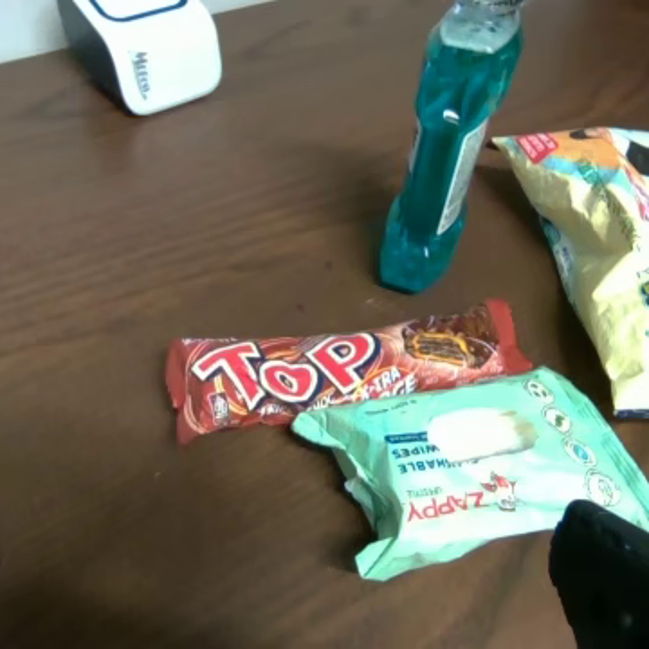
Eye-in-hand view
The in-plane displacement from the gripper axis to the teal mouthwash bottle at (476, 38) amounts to 0.083 m right and 0.073 m up.
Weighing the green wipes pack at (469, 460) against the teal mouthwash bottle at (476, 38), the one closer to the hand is the green wipes pack.
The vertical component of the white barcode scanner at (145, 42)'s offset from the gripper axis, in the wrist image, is 0.071 m up.
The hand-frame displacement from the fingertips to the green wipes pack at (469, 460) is 0.075 m right, 0.068 m down and 0.102 m forward.
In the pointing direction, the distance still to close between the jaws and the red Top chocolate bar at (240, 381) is 0.148 m.
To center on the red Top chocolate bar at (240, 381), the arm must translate left.
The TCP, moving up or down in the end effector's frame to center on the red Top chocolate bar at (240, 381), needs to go 0.062 m down.
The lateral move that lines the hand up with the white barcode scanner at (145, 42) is 0.089 m left.
